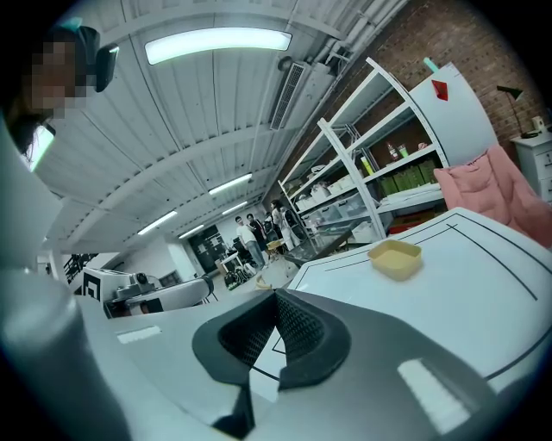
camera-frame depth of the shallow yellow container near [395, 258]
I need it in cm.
34.7 cm
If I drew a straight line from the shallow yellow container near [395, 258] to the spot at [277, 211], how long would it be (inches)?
120.0 in
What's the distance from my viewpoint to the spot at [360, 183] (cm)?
150.7 cm
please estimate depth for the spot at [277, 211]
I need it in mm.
3330 mm
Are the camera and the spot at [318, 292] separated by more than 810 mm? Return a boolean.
false
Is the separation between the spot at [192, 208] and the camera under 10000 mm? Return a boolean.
true
